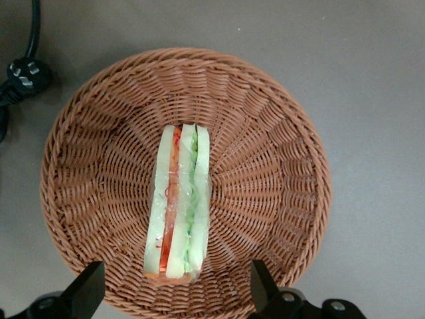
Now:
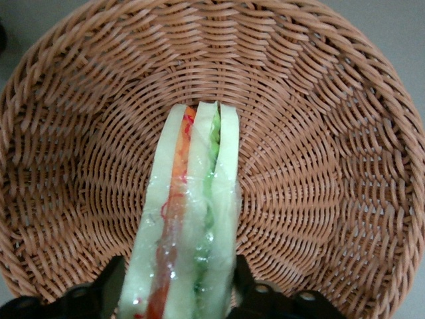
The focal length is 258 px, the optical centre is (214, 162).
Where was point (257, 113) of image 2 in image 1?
[222, 131]
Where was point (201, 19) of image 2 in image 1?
[182, 73]
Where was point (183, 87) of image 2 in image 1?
[172, 113]
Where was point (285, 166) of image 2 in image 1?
[241, 167]
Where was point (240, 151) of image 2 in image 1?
[210, 156]
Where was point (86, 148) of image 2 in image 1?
[105, 153]
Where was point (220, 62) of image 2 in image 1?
[197, 96]
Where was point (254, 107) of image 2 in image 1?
[219, 127]
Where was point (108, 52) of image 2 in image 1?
[123, 92]
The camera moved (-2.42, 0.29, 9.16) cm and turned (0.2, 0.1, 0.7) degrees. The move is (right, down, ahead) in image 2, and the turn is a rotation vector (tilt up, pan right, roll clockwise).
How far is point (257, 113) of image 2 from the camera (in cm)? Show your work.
Match in image 1: (222, 131)
Lens distortion: small
With the camera's turn undone = (222, 131) rotated by (-0.2, -0.1, -0.7) degrees = (221, 132)
Parallax in x = 221 - 257 = -36 px
Pixels from centre = 221 - 214 = 7 px
Depth = (focal length × move right - pixels from centre × move ahead) / parallax = (258 × (-2.42) - 7 × 9.16) / (-36) = (-624.36 - 64.12) / (-36) = -688.48 / (-36) = 19.1 cm
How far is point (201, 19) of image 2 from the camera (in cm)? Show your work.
Match in image 1: (182, 73)
Lens distortion: small
With the camera's turn undone = (182, 73) rotated by (-0.2, -0.1, -0.7) degrees = (181, 74)
Parallax in y = 74 - 19 = 55 px
Pixels from centre = 74 - 162 = -88 px
Depth = (focal length × move down - pixels from centre × move ahead) / parallax = (258 × 0.29 - (-88) × 9.16) / 55 = (74.82 - (-806.08)) / 55 = 880.9 / 55 = 16.0 cm
